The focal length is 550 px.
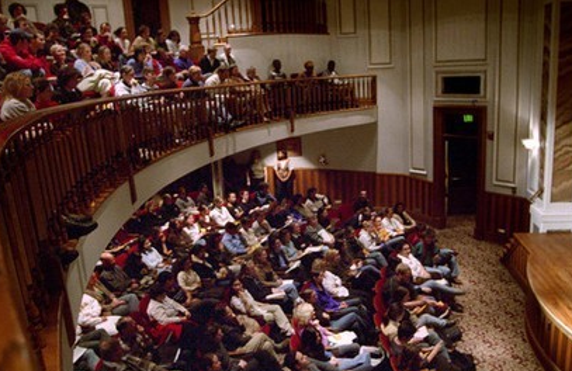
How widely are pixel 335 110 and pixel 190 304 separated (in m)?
6.71

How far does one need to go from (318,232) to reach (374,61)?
5106mm

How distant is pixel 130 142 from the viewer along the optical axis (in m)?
5.36

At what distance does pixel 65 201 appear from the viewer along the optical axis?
3586 millimetres

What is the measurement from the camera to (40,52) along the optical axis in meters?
7.44

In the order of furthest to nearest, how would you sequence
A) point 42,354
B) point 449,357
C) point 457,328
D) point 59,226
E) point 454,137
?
point 454,137 → point 457,328 → point 449,357 → point 59,226 → point 42,354

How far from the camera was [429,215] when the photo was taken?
12.2 metres

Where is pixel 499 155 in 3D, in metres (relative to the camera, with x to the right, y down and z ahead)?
(4.19, -0.59, 10.65)

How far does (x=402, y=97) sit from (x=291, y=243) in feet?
17.5

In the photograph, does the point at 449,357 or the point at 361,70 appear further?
the point at 361,70

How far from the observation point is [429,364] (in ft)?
17.9

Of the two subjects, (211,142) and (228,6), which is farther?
(228,6)

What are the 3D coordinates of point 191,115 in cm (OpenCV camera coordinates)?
(-119, -88, 718)

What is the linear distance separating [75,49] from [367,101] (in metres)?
6.66

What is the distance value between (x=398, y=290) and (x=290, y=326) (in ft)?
4.63

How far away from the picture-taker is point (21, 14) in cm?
860

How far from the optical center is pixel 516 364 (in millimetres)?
6160

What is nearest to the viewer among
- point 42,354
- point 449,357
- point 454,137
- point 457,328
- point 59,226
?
point 42,354

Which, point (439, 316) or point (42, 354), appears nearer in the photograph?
point (42, 354)

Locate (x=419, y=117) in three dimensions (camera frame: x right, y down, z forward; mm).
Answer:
(3003, -1522, 12343)

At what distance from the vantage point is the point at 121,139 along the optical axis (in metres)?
5.12

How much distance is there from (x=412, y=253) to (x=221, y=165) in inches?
268

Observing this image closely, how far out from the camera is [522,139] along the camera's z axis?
10.2 metres
